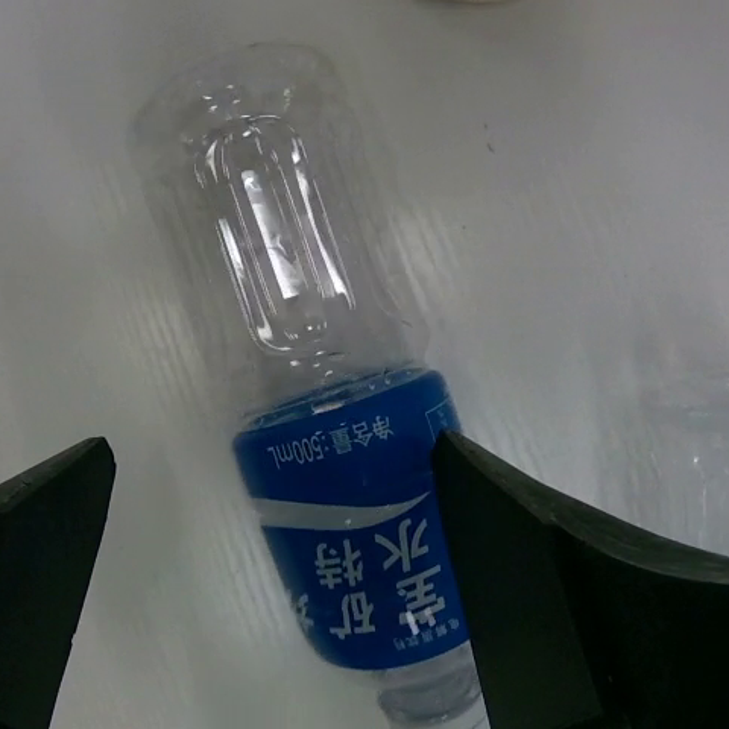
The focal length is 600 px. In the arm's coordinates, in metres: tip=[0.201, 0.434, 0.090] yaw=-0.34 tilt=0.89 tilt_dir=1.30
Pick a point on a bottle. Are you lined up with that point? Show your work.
Bottle: at (251, 151)
Spot straight below the gripper: (273, 445)
Gap right in the picture ≈ -0.013 m
Gap up in the picture ≈ 0.095 m
Picture right, in the arm's axes = (cos(yaw), sin(yaw)) = (cos(-0.34), sin(-0.34)) = (0.943, -0.333)
Picture up, in the arm's axes = (-sin(yaw), cos(yaw)) = (0.333, 0.943)
Move = gap right × picture right + gap up × picture up = -0.013 × (0.943, -0.333) + 0.095 × (0.333, 0.943) = (0.019, 0.094) m
Goal = tip + move = (0.201, 0.434) + (0.019, 0.094) = (0.220, 0.528) m
Length of the move = √(0.019² + 0.094²) = 0.096 m
Lined up (within 0.02 m)? 0.096 ≥ 0.02, so no
